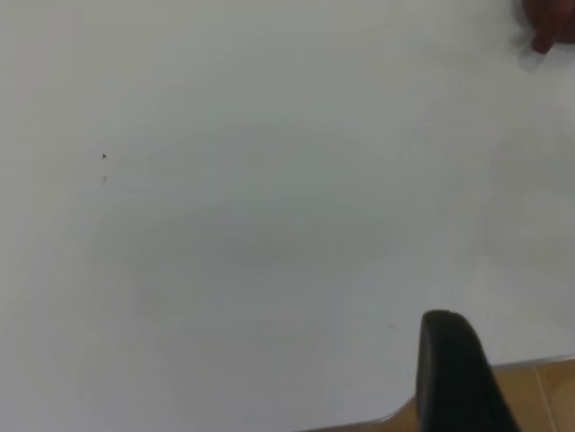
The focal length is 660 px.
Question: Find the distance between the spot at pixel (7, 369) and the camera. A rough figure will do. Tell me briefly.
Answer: The estimated depth of the spot at pixel (7, 369) from the camera is 47 cm.

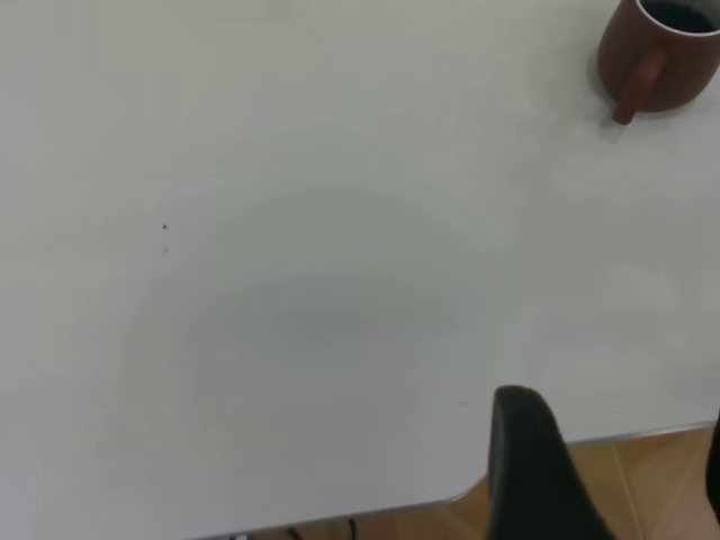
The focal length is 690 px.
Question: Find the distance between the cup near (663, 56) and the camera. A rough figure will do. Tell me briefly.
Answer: The estimated depth of the cup near (663, 56) from the camera is 52 cm.

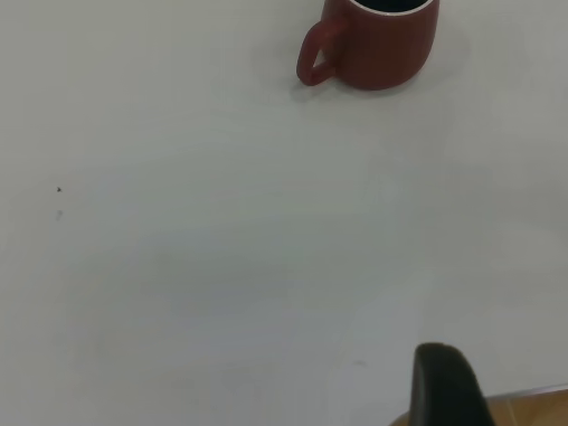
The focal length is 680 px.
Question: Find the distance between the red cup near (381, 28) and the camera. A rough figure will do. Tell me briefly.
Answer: The estimated depth of the red cup near (381, 28) from the camera is 51 cm.

